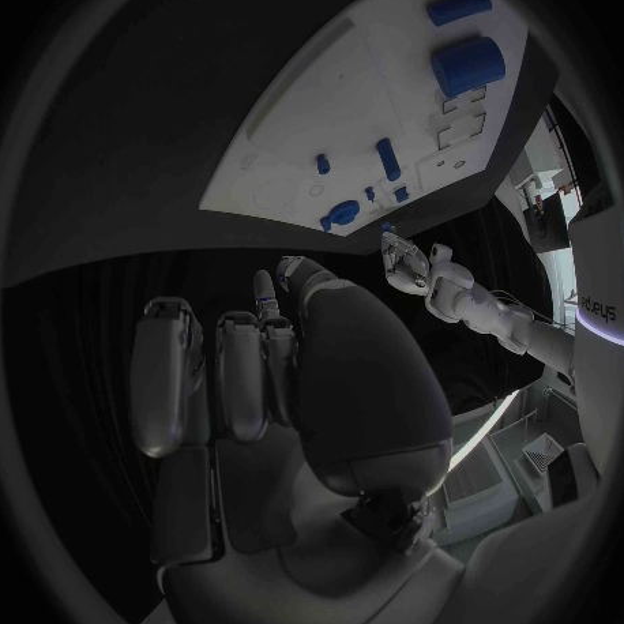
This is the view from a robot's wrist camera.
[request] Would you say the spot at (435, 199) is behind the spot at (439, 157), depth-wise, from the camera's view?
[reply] Yes
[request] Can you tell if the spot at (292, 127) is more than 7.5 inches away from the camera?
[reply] No
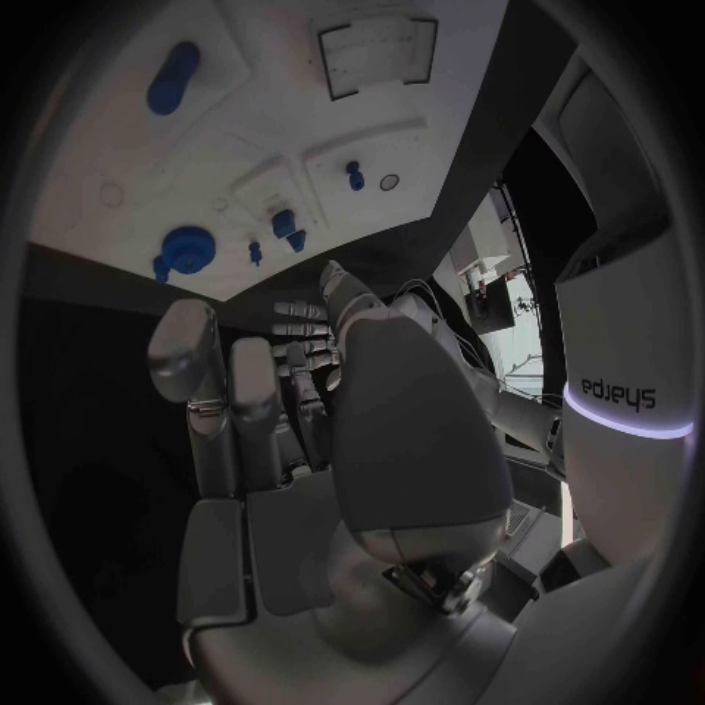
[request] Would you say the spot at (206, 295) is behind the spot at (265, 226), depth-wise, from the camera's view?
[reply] Yes
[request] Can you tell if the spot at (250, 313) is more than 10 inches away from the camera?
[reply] Yes
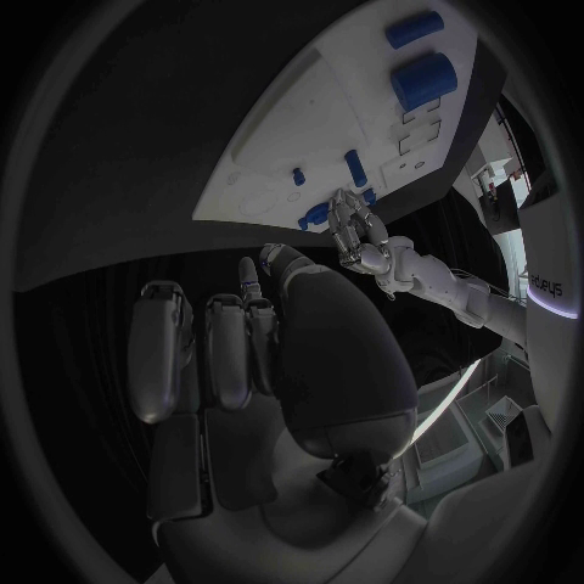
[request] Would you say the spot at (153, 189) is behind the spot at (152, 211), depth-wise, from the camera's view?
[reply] No
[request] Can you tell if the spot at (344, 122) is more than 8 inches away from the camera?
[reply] No
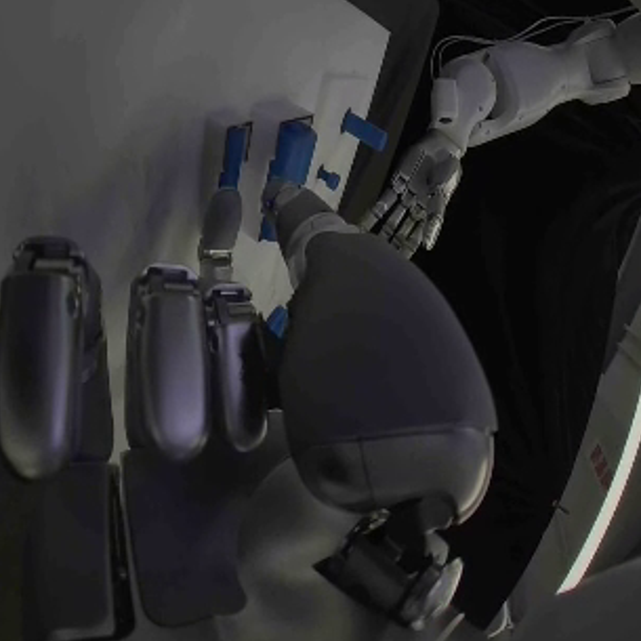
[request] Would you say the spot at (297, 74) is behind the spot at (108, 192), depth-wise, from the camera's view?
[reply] Yes
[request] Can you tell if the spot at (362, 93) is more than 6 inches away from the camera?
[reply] Yes
